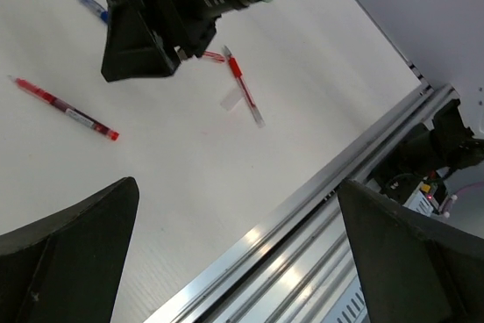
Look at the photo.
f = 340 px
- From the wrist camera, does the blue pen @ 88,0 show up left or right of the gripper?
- left
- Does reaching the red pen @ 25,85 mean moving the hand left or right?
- It's left for the red pen @ 25,85.
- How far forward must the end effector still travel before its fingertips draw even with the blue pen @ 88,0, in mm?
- 333 mm or so.
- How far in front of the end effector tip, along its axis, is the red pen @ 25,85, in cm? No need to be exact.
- 19 cm more.
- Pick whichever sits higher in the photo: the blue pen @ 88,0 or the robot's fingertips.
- In the photo, the blue pen @ 88,0 appears higher than the robot's fingertips.
